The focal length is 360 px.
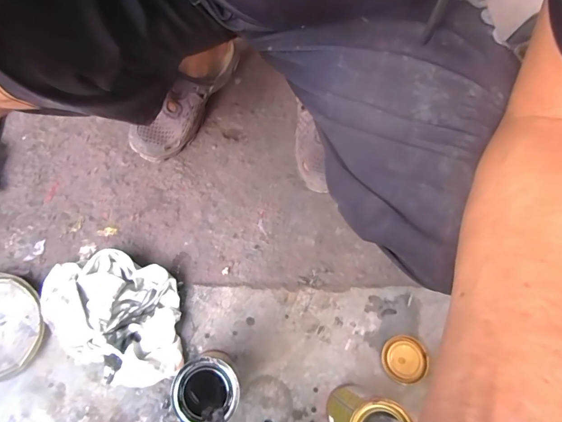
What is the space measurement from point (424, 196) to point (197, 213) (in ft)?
1.28

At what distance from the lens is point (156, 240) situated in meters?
0.57

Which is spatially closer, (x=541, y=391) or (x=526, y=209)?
(x=541, y=391)

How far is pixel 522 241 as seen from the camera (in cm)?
19.9

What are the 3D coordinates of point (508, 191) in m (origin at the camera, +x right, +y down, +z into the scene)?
(0.131, -0.011, 0.225)

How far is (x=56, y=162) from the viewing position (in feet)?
1.96

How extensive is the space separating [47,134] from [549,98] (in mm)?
697

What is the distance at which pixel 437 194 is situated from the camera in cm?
29.2

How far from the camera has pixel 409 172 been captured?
0.31 m

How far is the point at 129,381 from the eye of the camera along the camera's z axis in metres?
0.48

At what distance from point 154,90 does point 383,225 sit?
1.173 ft

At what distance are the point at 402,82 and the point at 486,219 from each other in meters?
0.16

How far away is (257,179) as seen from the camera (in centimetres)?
63.1

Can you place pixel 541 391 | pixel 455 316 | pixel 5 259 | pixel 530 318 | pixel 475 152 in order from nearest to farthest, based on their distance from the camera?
1. pixel 541 391
2. pixel 530 318
3. pixel 455 316
4. pixel 475 152
5. pixel 5 259

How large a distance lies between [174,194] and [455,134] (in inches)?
17.33

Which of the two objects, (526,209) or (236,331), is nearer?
(526,209)

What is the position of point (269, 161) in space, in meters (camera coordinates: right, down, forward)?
(-0.023, -0.089, 0.646)

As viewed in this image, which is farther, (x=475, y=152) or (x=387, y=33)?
(x=387, y=33)

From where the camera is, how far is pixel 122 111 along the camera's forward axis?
1.428 feet

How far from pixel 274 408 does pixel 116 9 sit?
518 millimetres

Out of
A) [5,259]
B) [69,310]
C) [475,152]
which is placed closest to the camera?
[475,152]

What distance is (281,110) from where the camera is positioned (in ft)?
2.21

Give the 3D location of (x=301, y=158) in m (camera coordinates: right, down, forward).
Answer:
(0.032, -0.090, 0.619)
